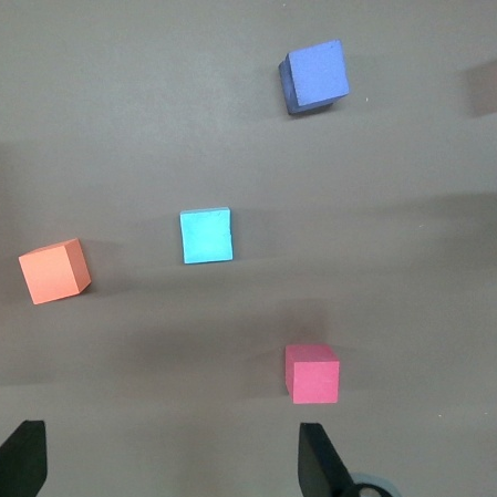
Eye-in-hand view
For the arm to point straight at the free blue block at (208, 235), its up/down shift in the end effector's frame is 2.9 in up.
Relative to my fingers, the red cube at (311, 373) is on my right.
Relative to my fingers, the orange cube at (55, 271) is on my left.
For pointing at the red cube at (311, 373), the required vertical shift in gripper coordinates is down.
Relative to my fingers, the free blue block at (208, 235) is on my right.
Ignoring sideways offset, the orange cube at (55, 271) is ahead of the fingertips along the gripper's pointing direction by 14.1 in.
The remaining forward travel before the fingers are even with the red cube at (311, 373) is 14.9 in.
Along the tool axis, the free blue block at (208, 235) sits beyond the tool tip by 13.9 in.
